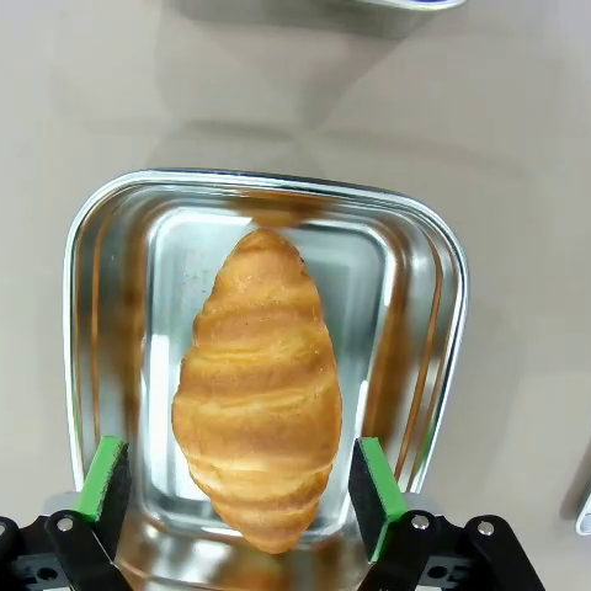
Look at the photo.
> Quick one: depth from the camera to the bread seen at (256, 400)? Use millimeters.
150 mm.
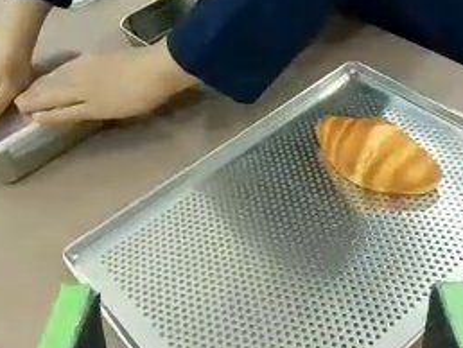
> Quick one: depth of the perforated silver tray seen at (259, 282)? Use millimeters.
567 mm.
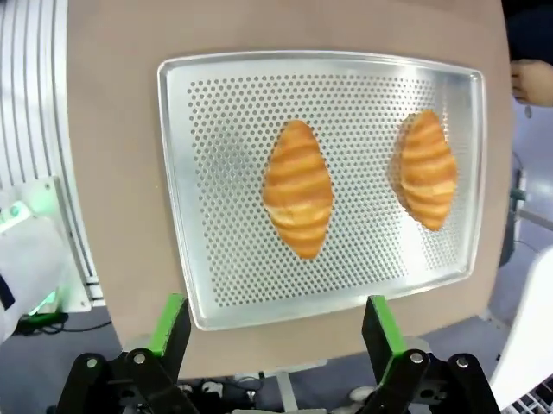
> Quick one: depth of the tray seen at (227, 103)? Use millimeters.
305 mm.
